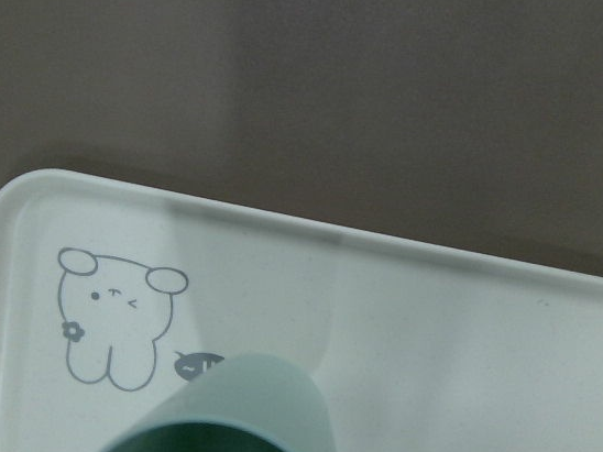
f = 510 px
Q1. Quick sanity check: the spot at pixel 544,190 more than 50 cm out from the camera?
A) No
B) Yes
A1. A

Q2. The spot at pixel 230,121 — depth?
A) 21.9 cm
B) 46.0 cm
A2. A

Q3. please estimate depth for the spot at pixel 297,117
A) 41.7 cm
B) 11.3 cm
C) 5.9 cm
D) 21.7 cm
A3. D

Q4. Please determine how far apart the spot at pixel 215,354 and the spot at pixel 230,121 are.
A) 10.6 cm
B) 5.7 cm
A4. A

